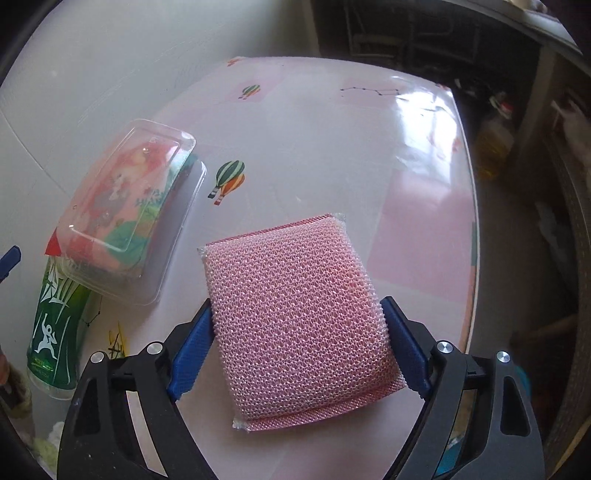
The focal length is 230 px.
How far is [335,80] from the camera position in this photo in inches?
9.29

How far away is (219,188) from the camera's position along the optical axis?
15.6 cm

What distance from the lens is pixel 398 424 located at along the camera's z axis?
6.6cm

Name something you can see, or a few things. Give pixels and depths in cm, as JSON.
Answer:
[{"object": "tabletop", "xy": [406, 177], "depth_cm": 13.3}]

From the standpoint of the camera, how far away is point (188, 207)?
152 mm

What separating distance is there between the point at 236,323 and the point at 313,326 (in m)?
0.028

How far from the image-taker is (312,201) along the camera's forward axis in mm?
134

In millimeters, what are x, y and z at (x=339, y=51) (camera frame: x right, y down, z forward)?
(197, -1052, 906)

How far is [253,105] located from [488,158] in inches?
33.87

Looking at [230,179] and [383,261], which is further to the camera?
[230,179]

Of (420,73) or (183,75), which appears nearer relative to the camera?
(183,75)

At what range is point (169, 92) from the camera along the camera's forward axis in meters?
0.396

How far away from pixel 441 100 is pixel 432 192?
6.63 inches

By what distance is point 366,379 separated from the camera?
6.9 centimetres

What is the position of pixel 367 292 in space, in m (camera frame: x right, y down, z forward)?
(0.025, 0.019, 0.084)

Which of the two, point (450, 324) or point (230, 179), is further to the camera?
point (230, 179)

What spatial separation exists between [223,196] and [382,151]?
11.8 centimetres

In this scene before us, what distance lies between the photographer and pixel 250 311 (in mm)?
80
